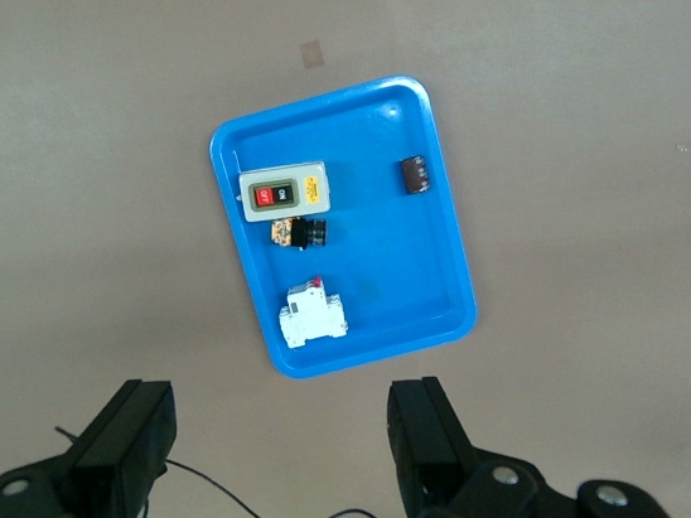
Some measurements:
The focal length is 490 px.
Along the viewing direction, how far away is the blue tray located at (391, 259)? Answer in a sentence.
The blue tray located at (391, 259) lies at roughly 0.623 meters from the camera.

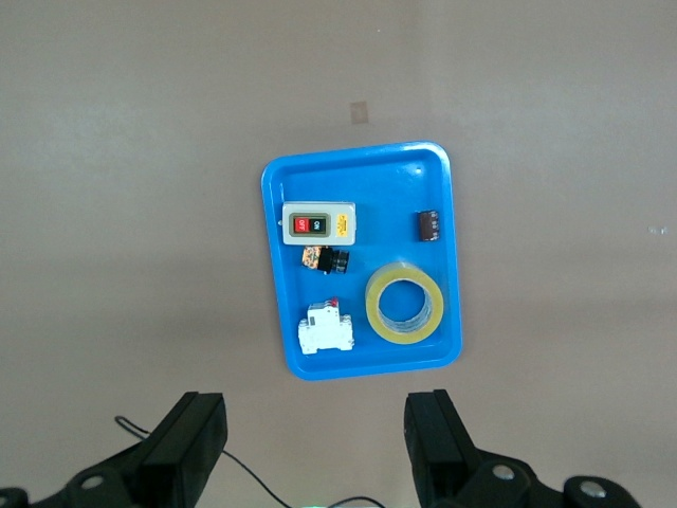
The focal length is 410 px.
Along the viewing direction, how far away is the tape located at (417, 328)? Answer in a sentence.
The tape located at (417, 328) lies at roughly 0.598 meters from the camera.

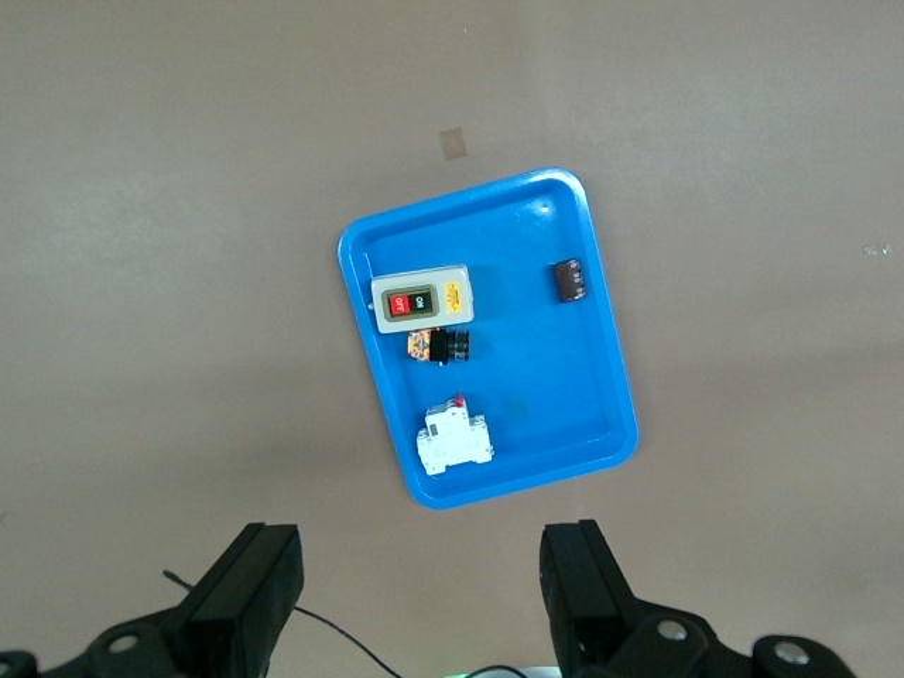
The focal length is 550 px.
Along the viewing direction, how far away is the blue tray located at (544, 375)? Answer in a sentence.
The blue tray located at (544, 375) lies at roughly 0.622 meters from the camera.

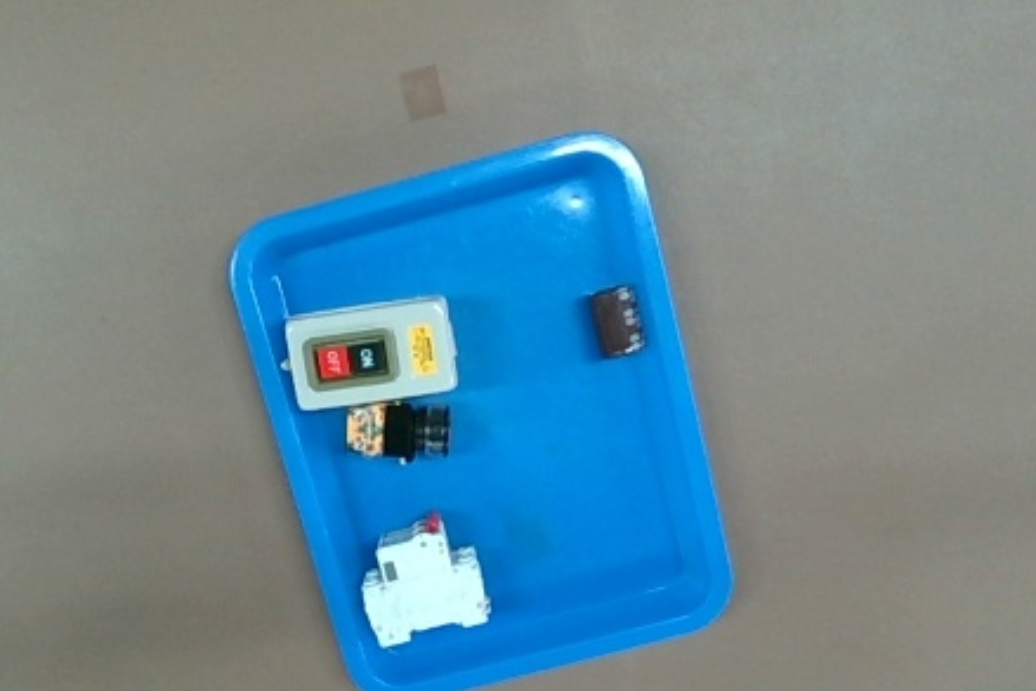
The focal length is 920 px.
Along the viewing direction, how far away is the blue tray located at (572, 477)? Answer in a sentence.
The blue tray located at (572, 477) lies at roughly 0.621 meters from the camera.

